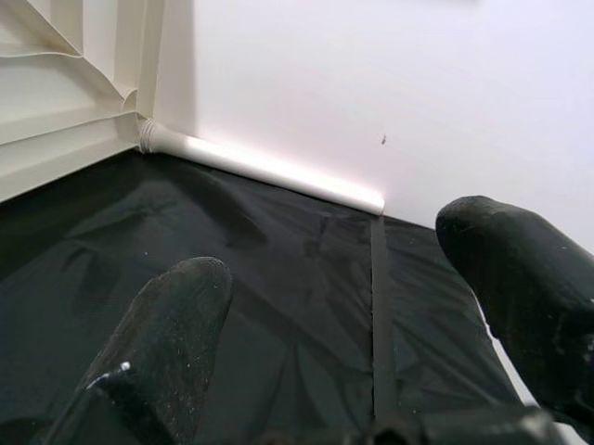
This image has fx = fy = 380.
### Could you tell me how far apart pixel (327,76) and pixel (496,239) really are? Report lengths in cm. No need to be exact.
about 43 centimeters

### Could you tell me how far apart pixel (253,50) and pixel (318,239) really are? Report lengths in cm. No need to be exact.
about 25 centimeters

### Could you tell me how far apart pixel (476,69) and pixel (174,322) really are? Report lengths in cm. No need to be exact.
about 47 centimeters

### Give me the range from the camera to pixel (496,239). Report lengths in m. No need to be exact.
about 0.08 meters

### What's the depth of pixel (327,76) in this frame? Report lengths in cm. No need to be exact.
about 46 centimeters

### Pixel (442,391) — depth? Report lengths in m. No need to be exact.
about 0.28 meters

